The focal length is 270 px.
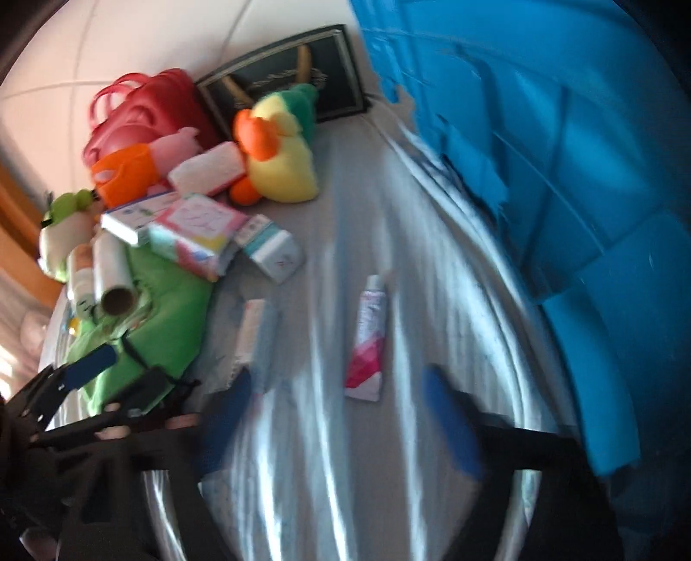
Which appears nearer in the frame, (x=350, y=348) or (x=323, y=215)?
(x=350, y=348)

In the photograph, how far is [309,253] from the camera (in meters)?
0.237

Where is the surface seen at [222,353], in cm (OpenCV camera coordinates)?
(-10.2, 5.1, 21.1)

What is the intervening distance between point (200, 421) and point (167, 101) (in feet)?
1.613

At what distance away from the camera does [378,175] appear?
269mm

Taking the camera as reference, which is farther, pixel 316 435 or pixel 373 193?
pixel 373 193

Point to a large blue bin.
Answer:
(561, 172)

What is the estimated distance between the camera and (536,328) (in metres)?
0.142

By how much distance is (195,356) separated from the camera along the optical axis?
21.2cm

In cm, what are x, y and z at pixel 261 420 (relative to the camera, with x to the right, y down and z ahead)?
(-5.7, 9.2, 17.2)

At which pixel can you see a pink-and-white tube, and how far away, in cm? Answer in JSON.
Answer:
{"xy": [370, 341], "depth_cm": 17.9}

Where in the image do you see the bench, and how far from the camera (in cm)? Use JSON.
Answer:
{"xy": [329, 242], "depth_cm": 23.7}

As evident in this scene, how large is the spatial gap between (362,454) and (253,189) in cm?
27.9

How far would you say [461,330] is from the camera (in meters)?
0.165

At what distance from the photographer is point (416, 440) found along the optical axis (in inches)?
5.49

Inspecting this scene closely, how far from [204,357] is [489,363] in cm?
23.0

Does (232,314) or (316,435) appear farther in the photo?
(232,314)

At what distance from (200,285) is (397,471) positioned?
0.228 meters

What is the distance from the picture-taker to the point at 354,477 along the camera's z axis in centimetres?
13.6

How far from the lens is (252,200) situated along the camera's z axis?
28.8cm
